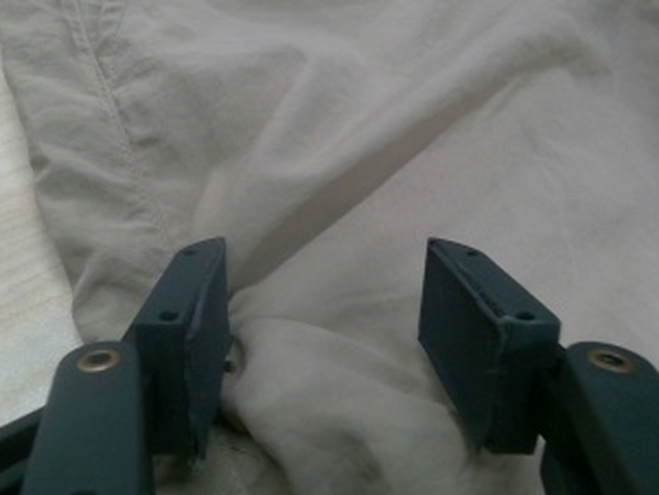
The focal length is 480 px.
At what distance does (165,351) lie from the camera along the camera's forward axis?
0.217ft

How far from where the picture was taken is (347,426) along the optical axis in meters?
0.087

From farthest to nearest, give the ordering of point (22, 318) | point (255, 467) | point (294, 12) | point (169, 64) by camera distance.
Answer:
1. point (294, 12)
2. point (169, 64)
3. point (22, 318)
4. point (255, 467)

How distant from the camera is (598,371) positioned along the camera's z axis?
67mm

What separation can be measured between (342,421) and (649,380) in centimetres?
4.7

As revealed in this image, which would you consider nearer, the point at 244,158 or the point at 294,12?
the point at 244,158

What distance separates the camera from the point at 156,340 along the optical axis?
0.216 ft

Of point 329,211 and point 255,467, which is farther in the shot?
point 329,211

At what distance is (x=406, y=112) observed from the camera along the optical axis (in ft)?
0.484

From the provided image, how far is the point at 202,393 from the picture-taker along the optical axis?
0.242ft

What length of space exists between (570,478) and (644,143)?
0.537 ft

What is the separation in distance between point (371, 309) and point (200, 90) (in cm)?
7.3

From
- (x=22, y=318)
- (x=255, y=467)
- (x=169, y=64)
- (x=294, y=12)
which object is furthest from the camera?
(x=294, y=12)

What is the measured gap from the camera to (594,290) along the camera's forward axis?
0.132 metres

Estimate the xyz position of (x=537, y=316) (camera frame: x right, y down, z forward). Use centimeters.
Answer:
(3.0, 1.0, 7.3)

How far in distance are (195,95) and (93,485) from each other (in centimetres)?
10.2

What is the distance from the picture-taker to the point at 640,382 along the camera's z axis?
6.5cm

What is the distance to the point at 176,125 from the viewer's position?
0.118 metres

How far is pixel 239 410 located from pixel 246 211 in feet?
0.142

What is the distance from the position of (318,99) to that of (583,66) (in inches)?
4.89

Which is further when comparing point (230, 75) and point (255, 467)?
point (230, 75)

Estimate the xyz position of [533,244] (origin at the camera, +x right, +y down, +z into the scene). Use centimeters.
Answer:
(5.6, -0.1, 13.7)

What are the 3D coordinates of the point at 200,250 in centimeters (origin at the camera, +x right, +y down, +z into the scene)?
(-2.5, 0.1, 8.9)
